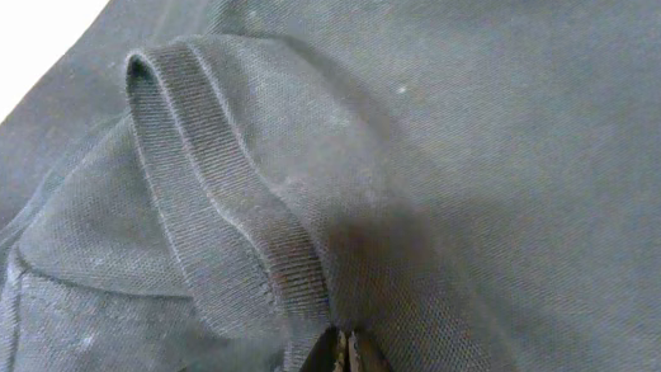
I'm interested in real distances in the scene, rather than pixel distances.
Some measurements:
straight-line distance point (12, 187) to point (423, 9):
0.18 m
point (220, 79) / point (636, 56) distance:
0.14 m
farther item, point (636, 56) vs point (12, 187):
Point (12, 187)
